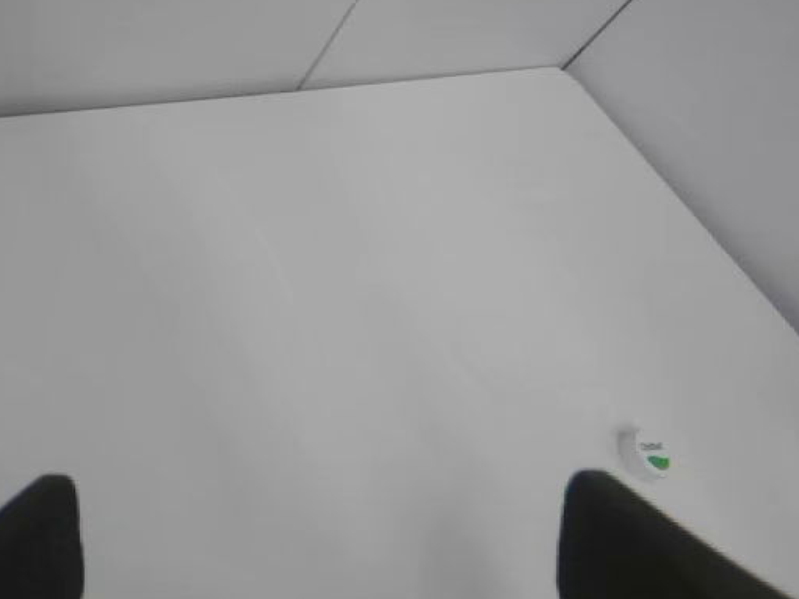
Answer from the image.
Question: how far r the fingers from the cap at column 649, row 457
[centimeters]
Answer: about 41.4 centimeters

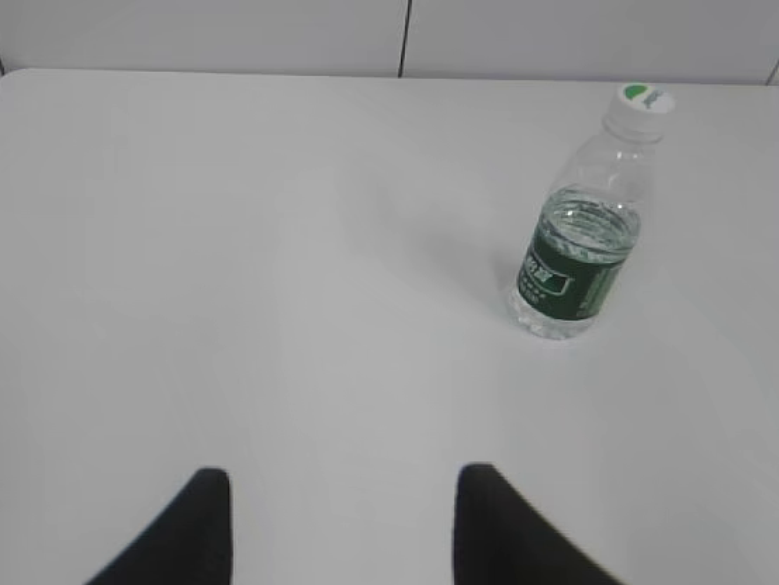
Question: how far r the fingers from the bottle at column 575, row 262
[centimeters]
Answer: about 35.4 centimeters

